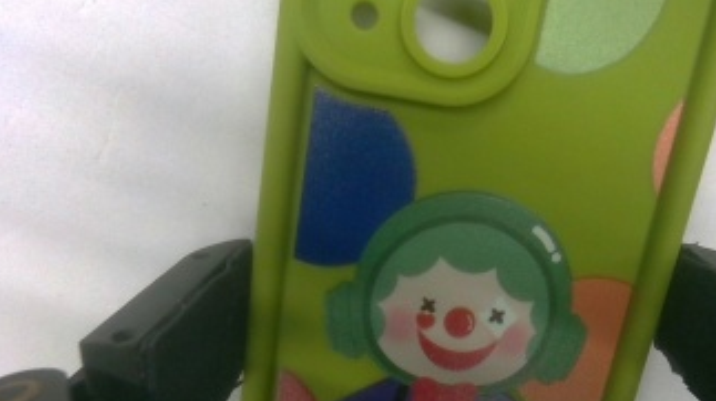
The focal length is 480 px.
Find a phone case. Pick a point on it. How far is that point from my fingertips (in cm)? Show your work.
Where the fingertips would meet: at (449, 256), depth ≈ 11.2 cm
Phone case: at (499, 89), depth ≈ 8.1 cm
Ahead = object depth - fingertip depth = 8.1 - 11.2 = -3.1 cm
Right of the fingertips ≈ 0.6 cm
Down from the fingertips ≈ -3.0 cm
Total distance = √(ahead² + right² + down²) = √((-3.1)² + 0.6² + (-3.0)²) = 4.4 cm
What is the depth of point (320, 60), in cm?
7.8
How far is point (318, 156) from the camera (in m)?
0.079
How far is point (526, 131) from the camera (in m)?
0.083
